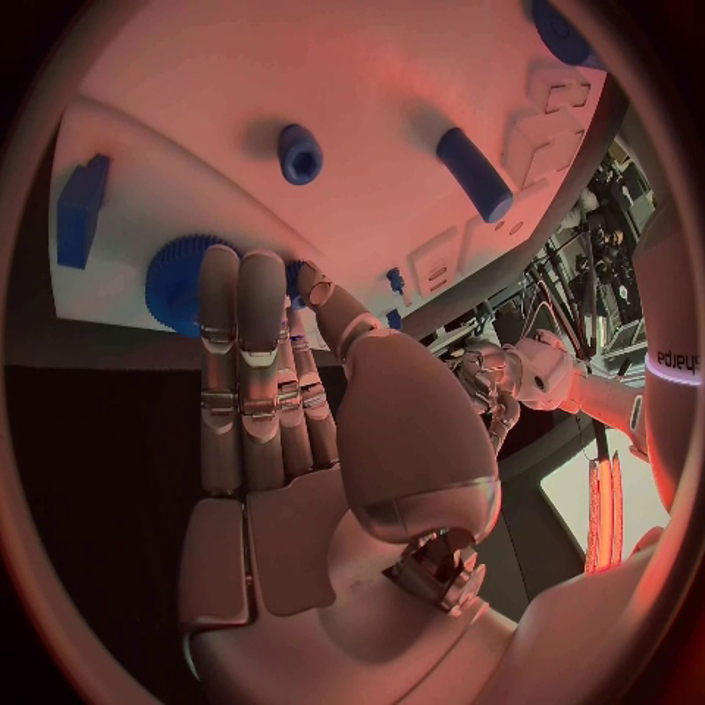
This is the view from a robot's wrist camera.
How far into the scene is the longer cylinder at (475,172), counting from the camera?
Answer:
6.1 centimeters
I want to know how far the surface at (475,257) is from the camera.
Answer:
22.3 centimeters
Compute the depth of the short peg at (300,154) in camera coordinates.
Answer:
4.6 centimeters
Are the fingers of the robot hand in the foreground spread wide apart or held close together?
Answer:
The fingers are held close together.
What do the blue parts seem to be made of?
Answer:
Plastic
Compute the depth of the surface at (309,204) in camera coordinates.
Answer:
8.3 centimeters
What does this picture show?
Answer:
A robotic hand reaches toward a pale board fitted with blue pegs, gears and other parts, with another robot arm and cluttered equipment in the background.
